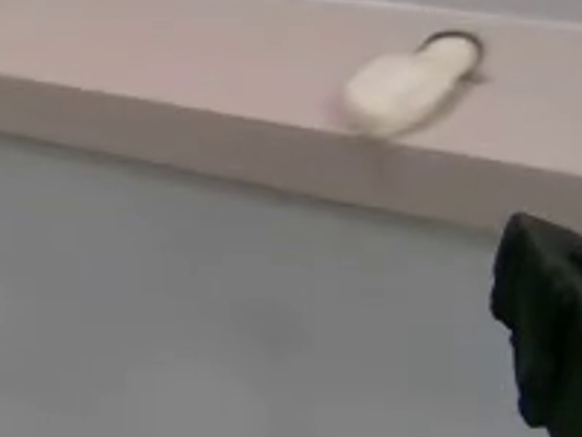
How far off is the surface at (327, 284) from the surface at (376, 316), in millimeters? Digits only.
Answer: 15
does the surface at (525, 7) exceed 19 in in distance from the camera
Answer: Yes
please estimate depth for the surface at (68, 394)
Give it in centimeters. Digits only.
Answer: 29.1
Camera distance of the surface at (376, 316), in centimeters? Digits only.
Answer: 25.2
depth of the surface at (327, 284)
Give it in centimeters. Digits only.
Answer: 25.3
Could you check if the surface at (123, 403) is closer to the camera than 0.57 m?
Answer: Yes
